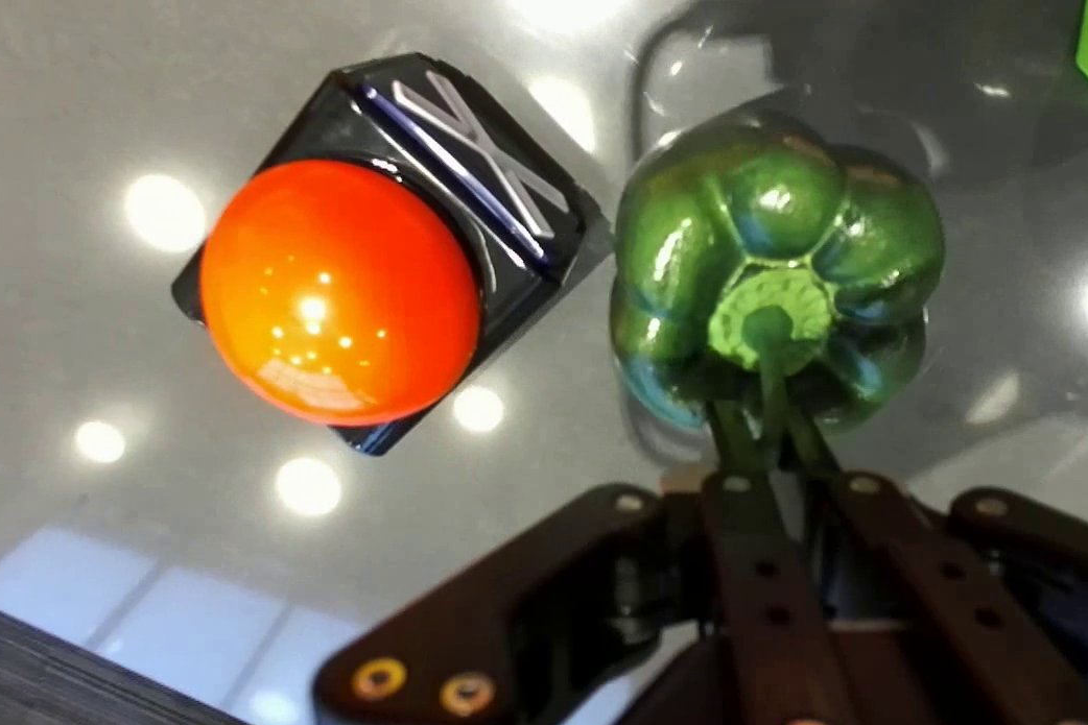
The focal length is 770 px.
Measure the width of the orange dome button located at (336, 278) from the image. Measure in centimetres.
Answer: 8.7
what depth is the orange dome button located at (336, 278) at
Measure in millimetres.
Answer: 229
